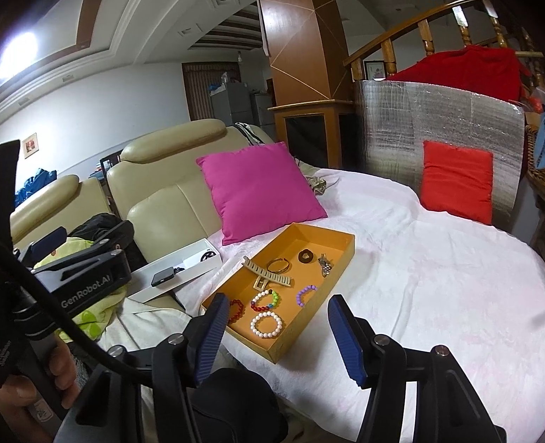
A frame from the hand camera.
Depth-wise, of the white-covered bed at (x=432, y=274) and point (x=109, y=263), the nearer is point (x=109, y=263).
The picture puts the silver foil panel at (x=432, y=119) at a depth of 79.9 cm.
Between point (x=353, y=292) and the white-covered bed at (x=432, y=274), the distance is 22.1 cm.
Looking through the camera, point (x=432, y=296) is about 36.5 cm away.
Relative to the camera, point (x=174, y=253) sits at a depth of 66.8 cm.
The difference in camera distance, point (x=324, y=232) minus point (x=353, y=292), is 14.9 cm.
